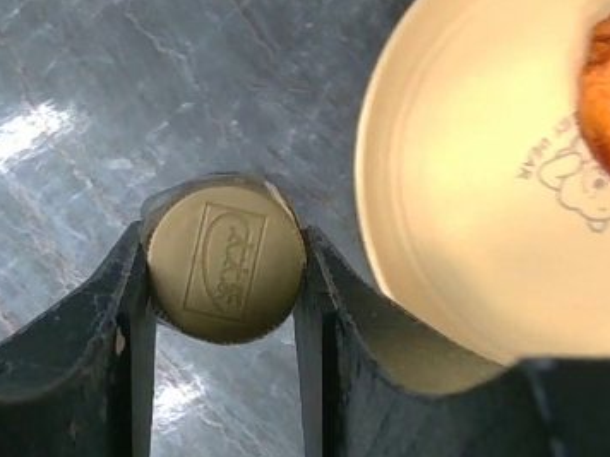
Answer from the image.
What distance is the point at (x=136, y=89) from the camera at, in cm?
26.4 centimeters
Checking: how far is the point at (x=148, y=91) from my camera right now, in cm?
26.4 centimeters
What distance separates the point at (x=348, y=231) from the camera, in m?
0.275 meters
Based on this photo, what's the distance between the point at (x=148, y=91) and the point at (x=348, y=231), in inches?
3.9 inches
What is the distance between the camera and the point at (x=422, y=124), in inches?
10.5 inches
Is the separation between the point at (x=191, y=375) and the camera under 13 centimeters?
No
